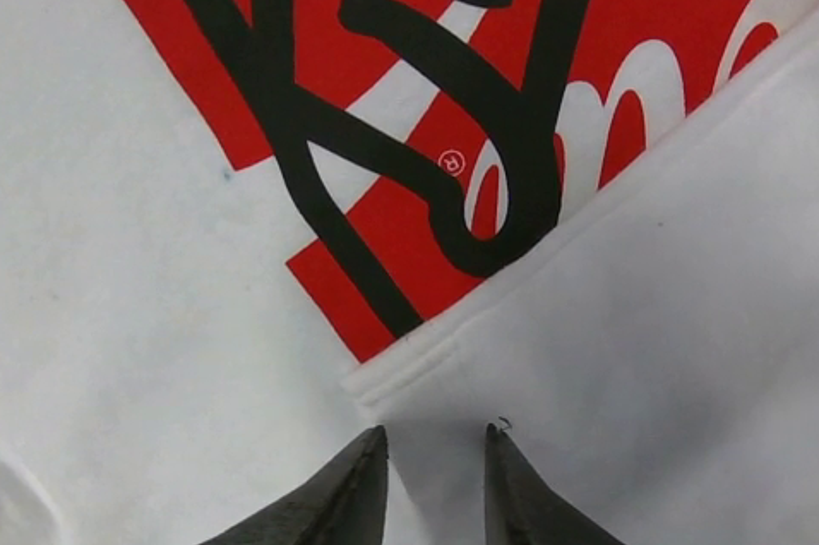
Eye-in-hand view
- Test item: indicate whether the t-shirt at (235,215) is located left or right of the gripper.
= left
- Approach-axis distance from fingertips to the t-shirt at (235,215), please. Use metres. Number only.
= 0.027
